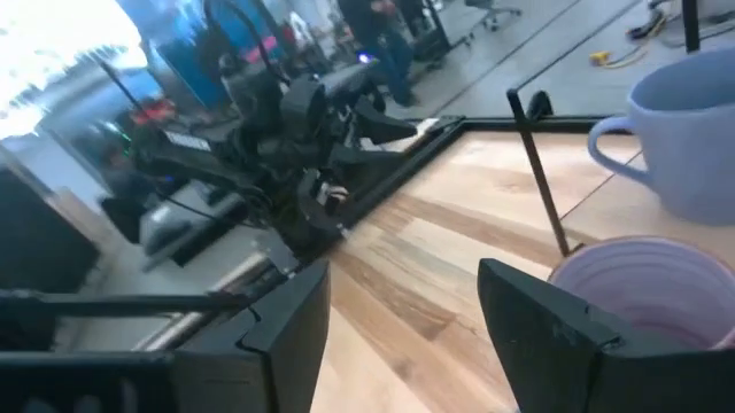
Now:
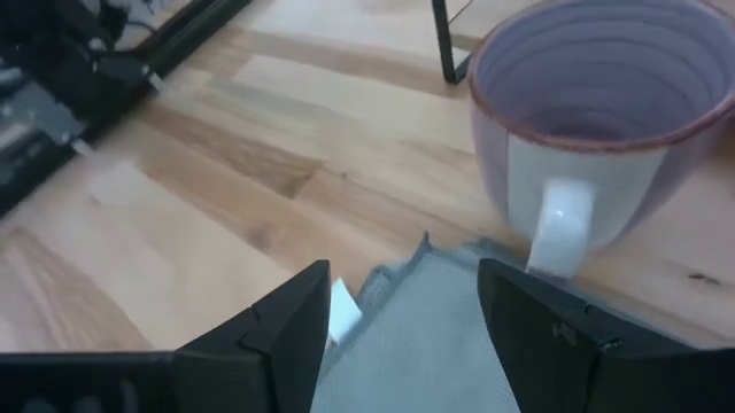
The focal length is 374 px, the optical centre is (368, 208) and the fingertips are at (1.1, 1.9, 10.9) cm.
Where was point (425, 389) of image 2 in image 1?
out of view
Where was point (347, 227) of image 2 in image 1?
[469, 374]
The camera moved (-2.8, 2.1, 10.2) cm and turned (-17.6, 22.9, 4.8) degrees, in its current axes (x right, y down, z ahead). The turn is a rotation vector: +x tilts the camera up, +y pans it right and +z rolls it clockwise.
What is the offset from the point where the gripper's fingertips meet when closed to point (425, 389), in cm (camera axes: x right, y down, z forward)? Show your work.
Match in image 1: out of view, so can't triangulate
Depth ≈ 16.9 cm
Right of the camera = (x − centre x) × depth ÷ focal length = (425 − 368) × 16.9 ÷ 374 = 2.6 cm
Down from the camera = (y − centre y) × depth ÷ focal length = (389 − 208) × 16.9 ÷ 374 = 8.2 cm
Offset = (right, down, depth) − fingertips = (2.6, 8.2, 16.9) − (1.1, 1.9, 10.9) = (1.5, 6.3, 6.0) cm
Would the fingertips close on that exact spot? no
